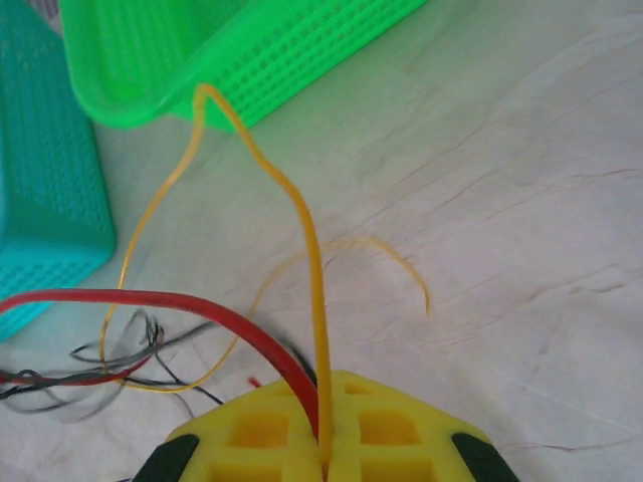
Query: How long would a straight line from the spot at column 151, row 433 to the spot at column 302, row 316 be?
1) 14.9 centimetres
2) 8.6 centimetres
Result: 1)
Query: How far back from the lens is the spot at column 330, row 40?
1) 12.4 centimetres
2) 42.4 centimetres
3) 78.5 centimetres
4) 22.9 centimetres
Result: 4)
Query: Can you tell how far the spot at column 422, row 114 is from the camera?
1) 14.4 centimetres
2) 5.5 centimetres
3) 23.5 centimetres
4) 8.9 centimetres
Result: 3)
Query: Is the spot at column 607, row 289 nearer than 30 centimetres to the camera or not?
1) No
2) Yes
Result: 2)
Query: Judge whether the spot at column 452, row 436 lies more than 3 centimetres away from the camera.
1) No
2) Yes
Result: 2)
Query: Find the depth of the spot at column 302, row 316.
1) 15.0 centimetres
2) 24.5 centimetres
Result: 2)
